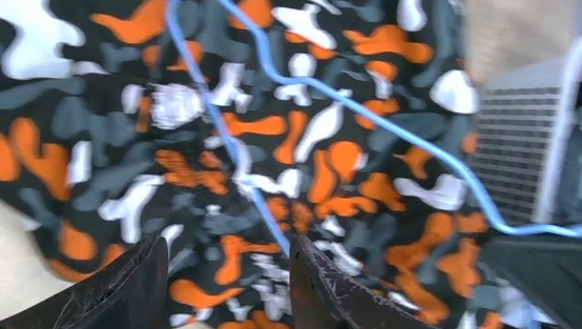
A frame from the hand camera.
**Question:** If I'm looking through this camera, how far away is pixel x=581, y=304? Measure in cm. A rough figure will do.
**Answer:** 22 cm

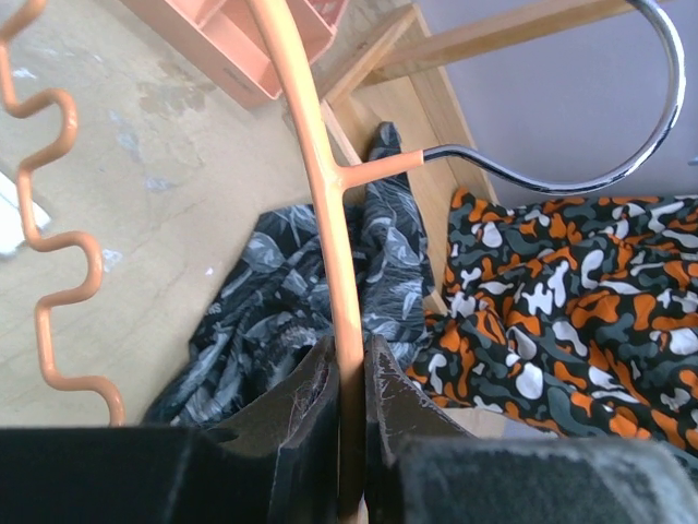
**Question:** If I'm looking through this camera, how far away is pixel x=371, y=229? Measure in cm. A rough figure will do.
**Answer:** 48 cm

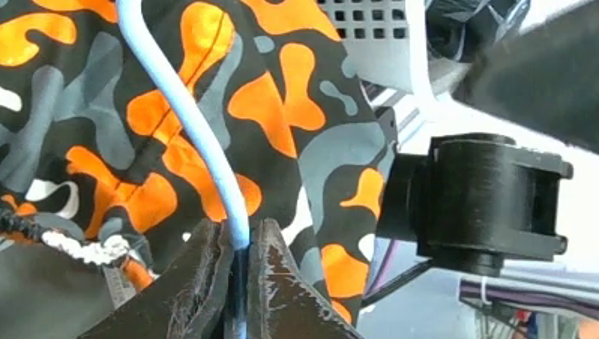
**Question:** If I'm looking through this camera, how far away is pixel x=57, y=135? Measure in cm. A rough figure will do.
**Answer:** 25 cm

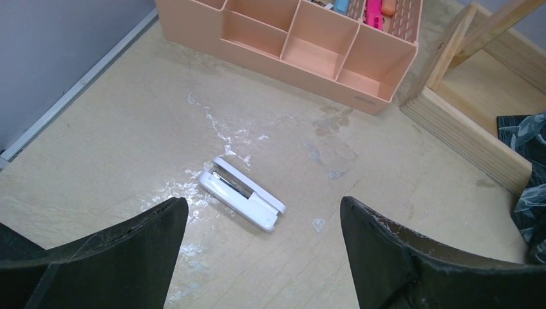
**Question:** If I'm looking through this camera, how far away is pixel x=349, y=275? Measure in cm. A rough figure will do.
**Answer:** 34 cm

